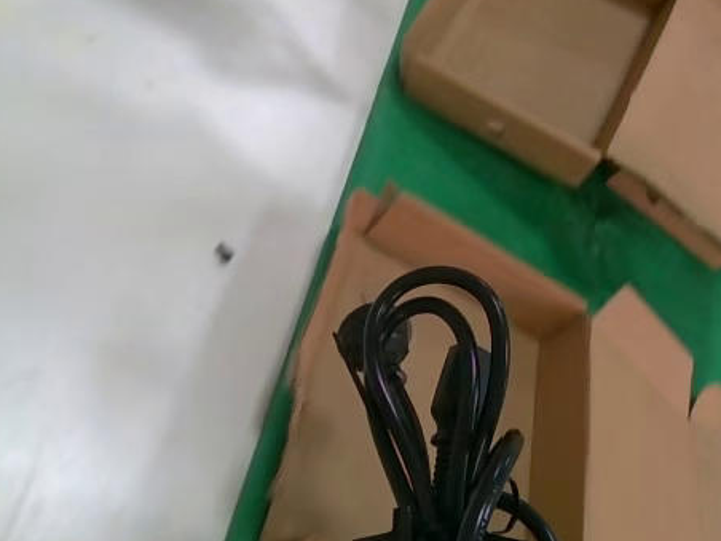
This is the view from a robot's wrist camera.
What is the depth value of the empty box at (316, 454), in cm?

36.1 centimetres.

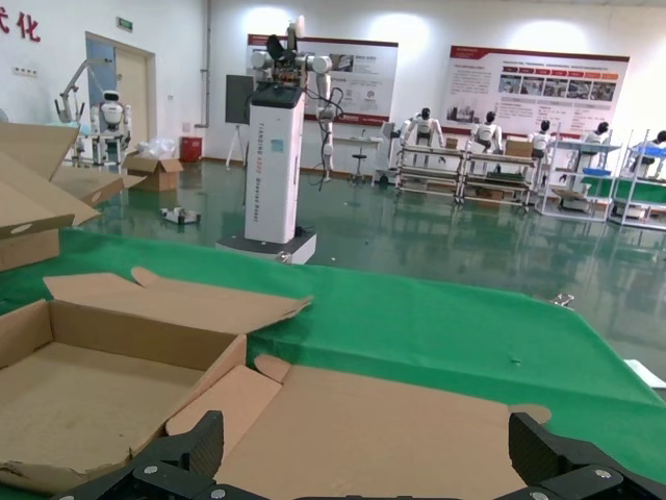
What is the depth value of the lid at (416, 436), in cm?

38.5 centimetres.

